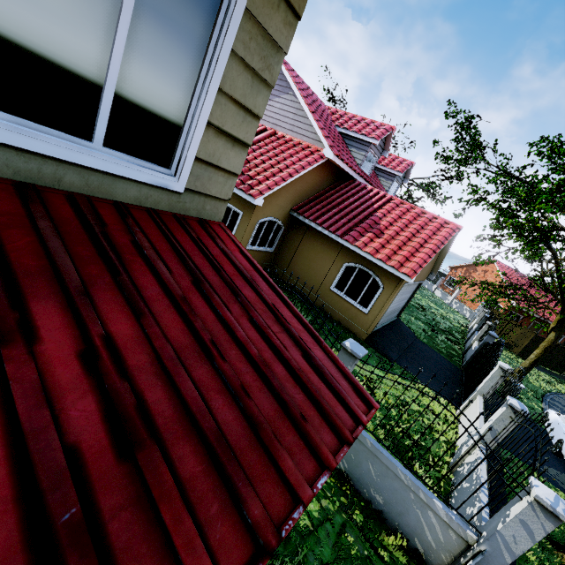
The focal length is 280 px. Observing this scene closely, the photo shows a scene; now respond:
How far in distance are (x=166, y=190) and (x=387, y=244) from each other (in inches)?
434

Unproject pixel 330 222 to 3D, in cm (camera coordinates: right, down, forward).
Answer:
(215, -266, 1260)

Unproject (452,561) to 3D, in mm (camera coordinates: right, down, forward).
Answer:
(2770, 4555, 4605)

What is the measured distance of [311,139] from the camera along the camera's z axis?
44.1 ft

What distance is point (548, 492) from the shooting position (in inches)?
155

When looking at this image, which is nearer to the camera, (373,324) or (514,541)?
(514,541)

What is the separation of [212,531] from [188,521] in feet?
0.32

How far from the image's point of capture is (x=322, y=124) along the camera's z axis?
13.5 metres

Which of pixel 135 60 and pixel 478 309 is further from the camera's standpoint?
pixel 478 309

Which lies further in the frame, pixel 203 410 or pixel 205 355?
pixel 205 355

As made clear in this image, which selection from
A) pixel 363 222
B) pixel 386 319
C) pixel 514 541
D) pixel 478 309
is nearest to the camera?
pixel 514 541

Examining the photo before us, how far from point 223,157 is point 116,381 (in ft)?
6.37

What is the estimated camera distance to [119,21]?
4.90 ft

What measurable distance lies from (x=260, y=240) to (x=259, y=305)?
1138cm

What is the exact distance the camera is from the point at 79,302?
3.88 feet

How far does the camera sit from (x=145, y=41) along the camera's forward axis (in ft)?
5.36

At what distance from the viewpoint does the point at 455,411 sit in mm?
10117

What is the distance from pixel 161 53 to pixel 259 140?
1345 centimetres

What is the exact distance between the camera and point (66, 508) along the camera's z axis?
2.37ft

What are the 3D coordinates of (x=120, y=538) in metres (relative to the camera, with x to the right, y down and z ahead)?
(-0.43, 0.69, 0.75)

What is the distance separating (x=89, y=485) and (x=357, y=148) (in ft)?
58.5

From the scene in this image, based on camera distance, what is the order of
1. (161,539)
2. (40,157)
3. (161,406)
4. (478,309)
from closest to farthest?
1. (161,539)
2. (161,406)
3. (40,157)
4. (478,309)

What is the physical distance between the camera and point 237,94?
2.15 meters
